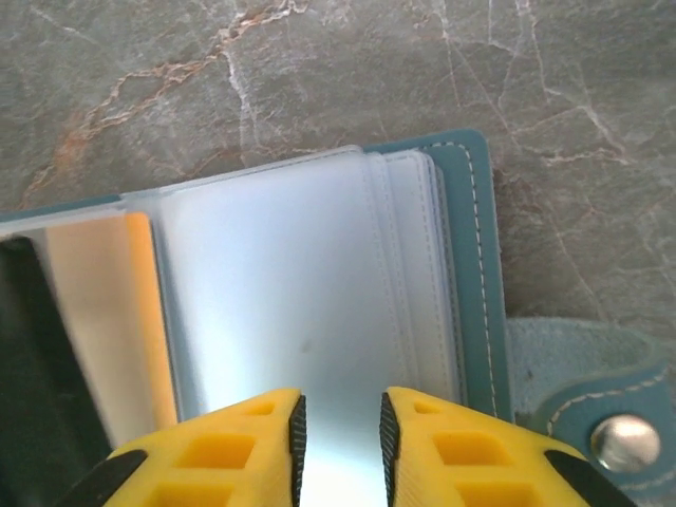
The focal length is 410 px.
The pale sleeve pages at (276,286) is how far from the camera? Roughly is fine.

0.10 metres

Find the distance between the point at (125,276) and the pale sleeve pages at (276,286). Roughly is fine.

0.05 metres

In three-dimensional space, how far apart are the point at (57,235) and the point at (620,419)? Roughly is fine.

0.15 metres

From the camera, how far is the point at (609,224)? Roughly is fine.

0.08 metres

